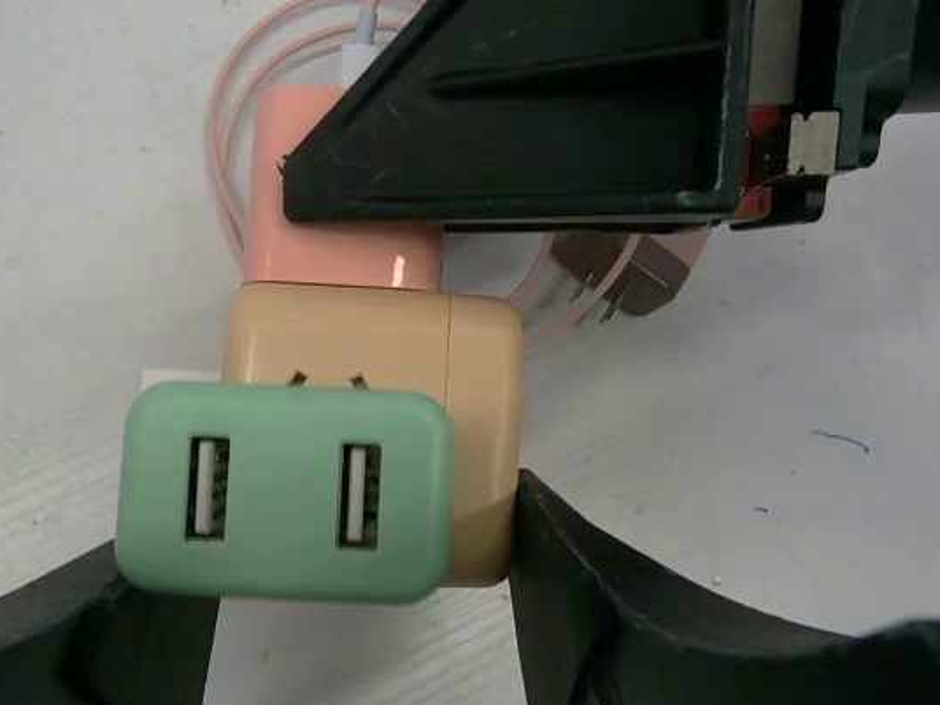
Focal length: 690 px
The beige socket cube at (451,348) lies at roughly 12.8 cm from the camera.
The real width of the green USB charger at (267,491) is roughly 2.5 cm.
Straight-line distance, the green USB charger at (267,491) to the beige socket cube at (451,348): 5.6 cm.
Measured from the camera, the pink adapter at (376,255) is 13.5 cm away.
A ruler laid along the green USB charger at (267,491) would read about 4.0 cm.
